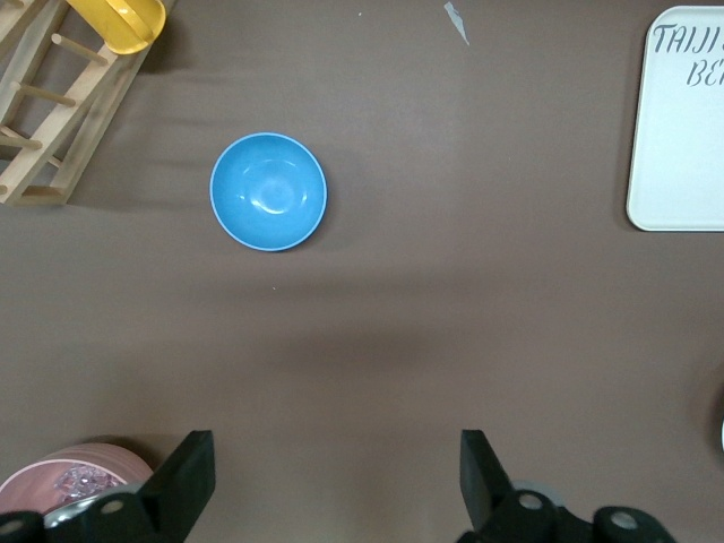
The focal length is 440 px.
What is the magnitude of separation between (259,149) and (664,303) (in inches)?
22.35

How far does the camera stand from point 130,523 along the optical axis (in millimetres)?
98

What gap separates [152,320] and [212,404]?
0.463 feet

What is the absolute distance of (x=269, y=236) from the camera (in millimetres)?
543

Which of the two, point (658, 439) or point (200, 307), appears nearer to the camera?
point (200, 307)

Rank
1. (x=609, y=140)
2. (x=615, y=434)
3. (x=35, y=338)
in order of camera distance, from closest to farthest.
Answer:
1. (x=609, y=140)
2. (x=35, y=338)
3. (x=615, y=434)

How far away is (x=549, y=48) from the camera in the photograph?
52.5 centimetres

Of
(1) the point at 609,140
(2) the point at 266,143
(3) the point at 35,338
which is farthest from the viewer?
(3) the point at 35,338

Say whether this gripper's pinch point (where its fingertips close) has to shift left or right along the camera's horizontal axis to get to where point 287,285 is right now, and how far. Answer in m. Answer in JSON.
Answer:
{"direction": "left", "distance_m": 0.092}

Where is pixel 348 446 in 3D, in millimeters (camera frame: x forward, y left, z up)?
(623, 24, -242)

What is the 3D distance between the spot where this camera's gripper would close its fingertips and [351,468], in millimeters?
512

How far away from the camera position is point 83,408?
0.606 m

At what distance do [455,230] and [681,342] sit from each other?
0.357m

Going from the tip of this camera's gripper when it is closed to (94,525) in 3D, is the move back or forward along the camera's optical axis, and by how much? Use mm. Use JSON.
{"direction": "back", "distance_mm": 66}

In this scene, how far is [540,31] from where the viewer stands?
0.521m

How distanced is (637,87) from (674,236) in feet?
0.650

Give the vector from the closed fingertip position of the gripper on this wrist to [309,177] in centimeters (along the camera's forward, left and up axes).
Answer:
(36.1, 5.7, 18.1)

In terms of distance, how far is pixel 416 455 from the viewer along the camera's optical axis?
0.627 m

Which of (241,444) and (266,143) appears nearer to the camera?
(266,143)

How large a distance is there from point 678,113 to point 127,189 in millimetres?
697

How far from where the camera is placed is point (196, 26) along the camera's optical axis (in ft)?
1.690

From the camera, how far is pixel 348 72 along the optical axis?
52.7 centimetres

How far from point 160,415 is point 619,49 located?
764 millimetres

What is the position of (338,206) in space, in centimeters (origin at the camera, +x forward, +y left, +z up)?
(55.8, 3.4, 8.9)

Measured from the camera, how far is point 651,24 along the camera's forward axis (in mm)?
522

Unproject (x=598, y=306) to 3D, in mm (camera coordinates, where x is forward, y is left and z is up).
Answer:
(589, -315, -40)

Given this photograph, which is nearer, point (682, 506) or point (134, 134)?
point (134, 134)
